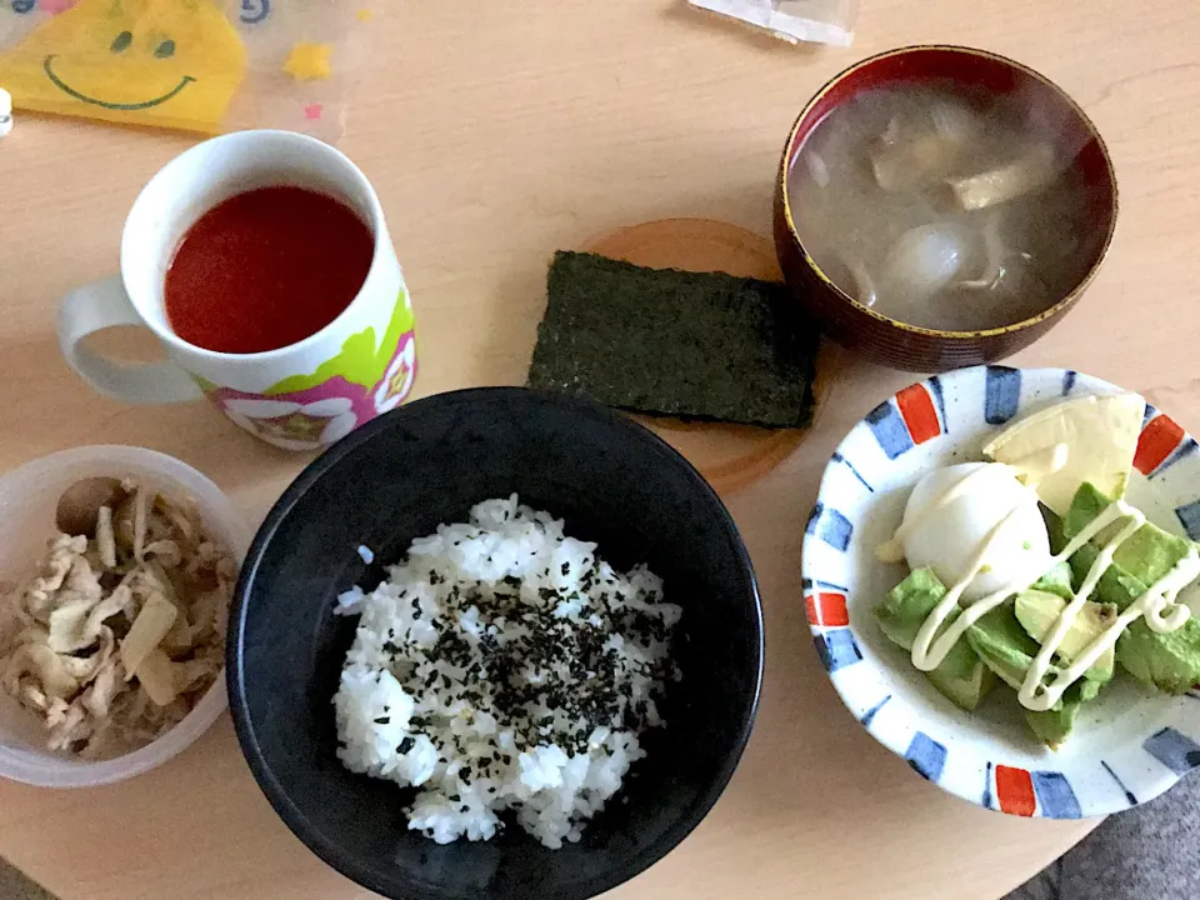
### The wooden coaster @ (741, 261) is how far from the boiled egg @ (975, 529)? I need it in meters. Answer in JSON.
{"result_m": 0.142}

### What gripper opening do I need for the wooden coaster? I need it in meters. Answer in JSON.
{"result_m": 0.100}

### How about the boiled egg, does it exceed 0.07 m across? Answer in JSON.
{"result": false}

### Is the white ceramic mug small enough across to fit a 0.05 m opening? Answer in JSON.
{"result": false}

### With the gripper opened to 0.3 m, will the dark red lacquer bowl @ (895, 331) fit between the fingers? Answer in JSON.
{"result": true}

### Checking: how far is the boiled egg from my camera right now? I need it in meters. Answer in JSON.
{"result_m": 0.496}

